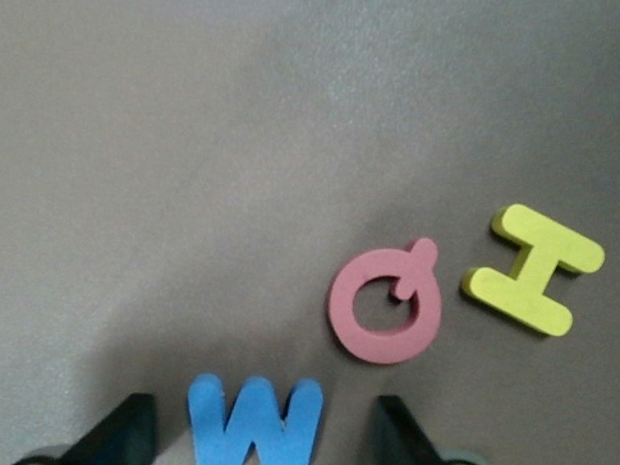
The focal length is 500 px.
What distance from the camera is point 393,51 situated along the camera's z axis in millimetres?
148

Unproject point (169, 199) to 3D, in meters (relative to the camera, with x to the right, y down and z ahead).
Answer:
(-0.042, -0.010, 0.146)

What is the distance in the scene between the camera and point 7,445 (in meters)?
0.144

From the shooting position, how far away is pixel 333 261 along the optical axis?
0.148m

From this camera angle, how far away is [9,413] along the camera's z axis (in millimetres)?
144

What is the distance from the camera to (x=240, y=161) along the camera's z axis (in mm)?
147

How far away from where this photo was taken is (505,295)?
0.141 meters

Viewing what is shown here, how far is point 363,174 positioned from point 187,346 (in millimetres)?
73

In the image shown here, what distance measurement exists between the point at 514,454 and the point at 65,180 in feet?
0.515

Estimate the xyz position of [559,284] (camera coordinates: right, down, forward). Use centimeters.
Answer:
(7.5, 1.6, 15.0)

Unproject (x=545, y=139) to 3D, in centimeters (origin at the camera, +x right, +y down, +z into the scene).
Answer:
(7.0, -2.8, 15.0)

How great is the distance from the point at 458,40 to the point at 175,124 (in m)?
0.088

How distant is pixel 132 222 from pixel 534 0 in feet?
0.452

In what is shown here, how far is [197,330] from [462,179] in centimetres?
9.1

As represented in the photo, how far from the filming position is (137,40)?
14.6 cm

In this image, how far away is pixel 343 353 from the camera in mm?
148

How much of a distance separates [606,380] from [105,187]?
0.161 m

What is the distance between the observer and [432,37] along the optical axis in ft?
0.489
